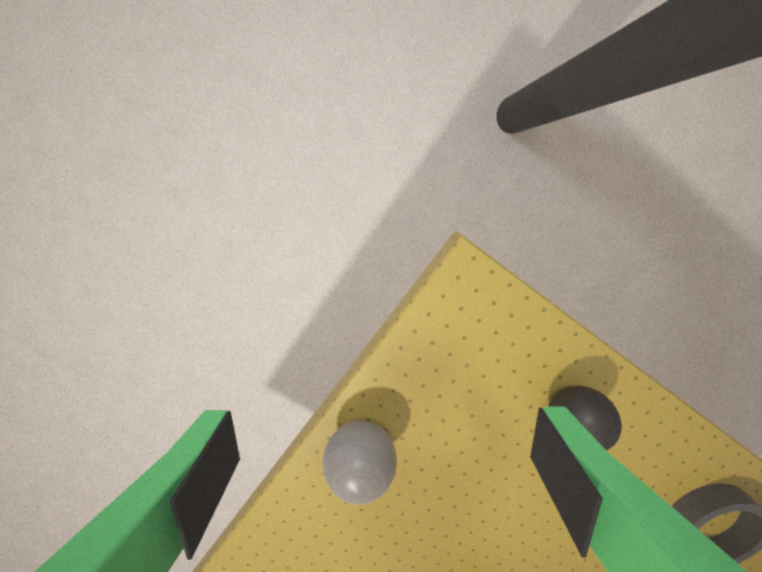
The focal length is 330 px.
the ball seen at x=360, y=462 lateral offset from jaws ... Left by 18 mm.
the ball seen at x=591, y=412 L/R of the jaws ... Right.
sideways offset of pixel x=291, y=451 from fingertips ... Left by 96 mm.
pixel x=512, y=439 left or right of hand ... Right.
